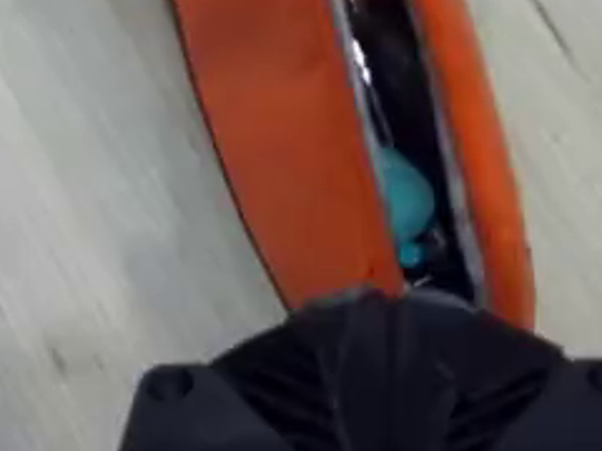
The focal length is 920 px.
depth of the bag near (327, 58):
0.25m
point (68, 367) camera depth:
0.31m
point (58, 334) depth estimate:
0.32m
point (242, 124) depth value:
0.28m
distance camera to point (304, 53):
0.25m
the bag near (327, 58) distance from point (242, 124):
0.04m
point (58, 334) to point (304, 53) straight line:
0.13m
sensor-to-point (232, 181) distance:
0.28m
